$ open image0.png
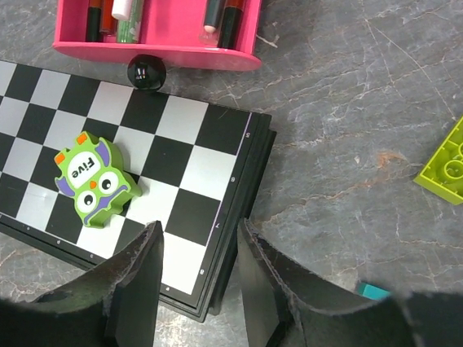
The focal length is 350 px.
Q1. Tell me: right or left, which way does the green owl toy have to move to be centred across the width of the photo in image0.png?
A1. right

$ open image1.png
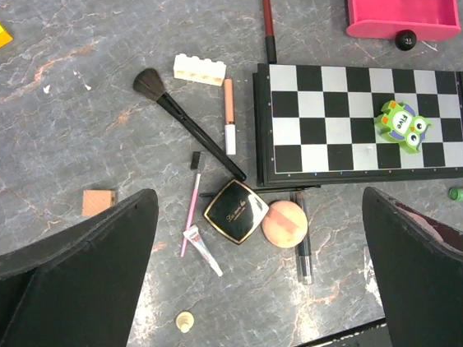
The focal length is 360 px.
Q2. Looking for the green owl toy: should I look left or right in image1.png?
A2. right

